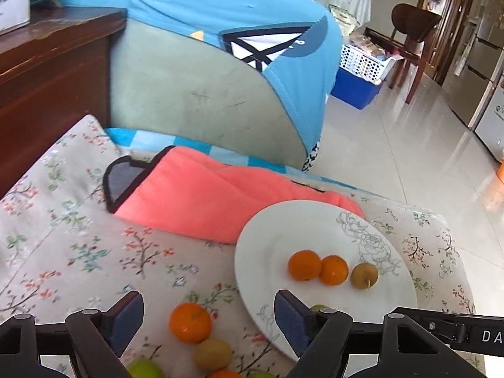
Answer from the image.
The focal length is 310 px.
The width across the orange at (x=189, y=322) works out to 3.3 cm.
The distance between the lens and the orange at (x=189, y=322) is 22.3 cm.
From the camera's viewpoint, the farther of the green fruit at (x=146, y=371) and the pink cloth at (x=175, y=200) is the pink cloth.
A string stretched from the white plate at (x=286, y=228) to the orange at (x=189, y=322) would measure 15.7 cm.
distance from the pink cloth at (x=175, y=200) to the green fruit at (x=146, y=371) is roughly 17.0 cm
